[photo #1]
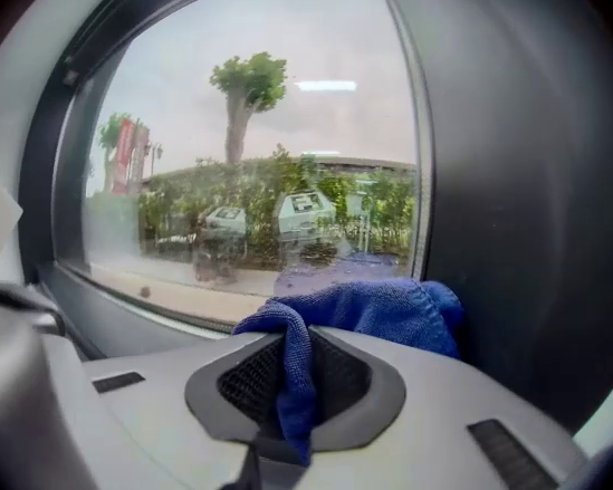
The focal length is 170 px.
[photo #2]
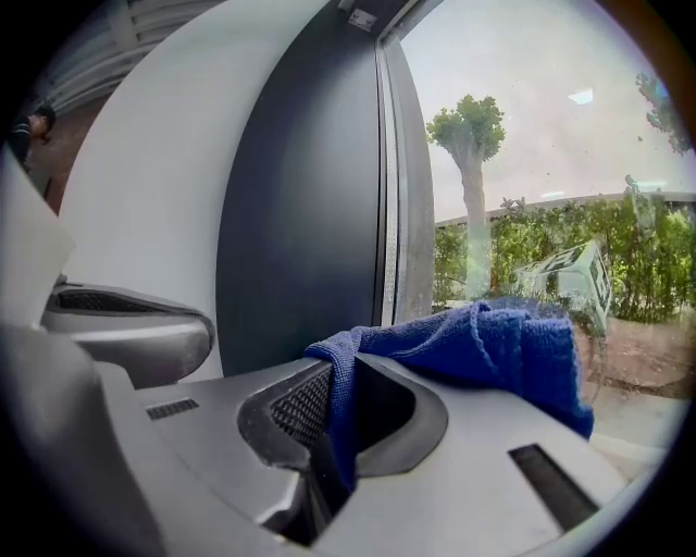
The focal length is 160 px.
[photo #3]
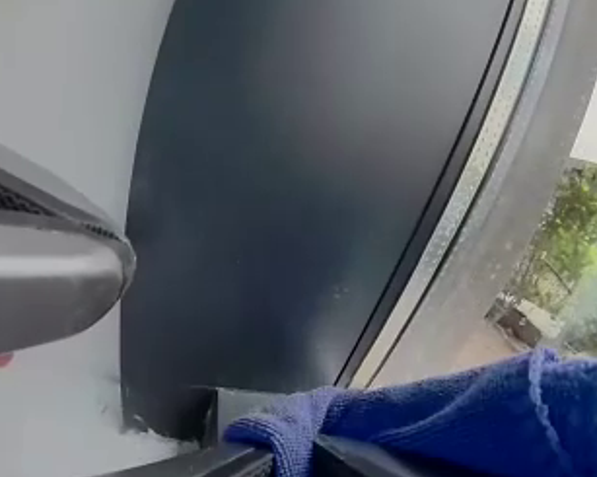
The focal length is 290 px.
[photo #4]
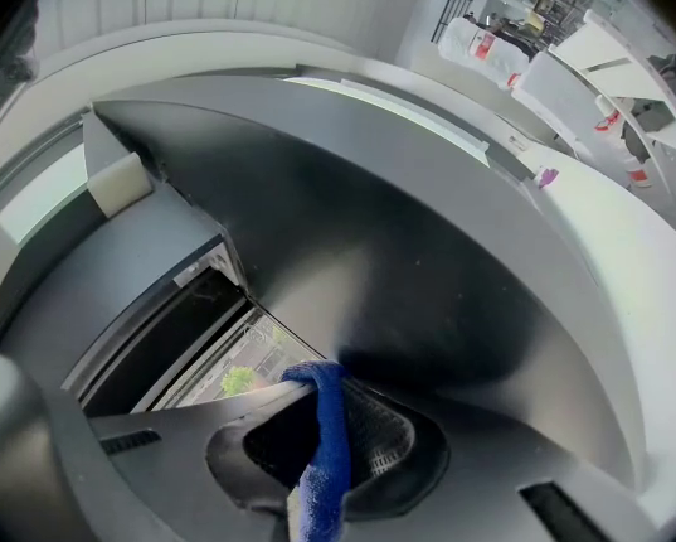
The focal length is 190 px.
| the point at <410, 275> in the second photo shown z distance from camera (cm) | 14.8 |
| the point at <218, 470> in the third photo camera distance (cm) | 5.7 |
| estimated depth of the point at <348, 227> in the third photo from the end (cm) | 12.1 |
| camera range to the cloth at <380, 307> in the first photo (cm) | 9.3 |
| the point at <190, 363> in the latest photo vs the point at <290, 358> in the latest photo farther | point at <290, 358> in the latest photo |
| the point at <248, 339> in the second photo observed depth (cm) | 9.3 |
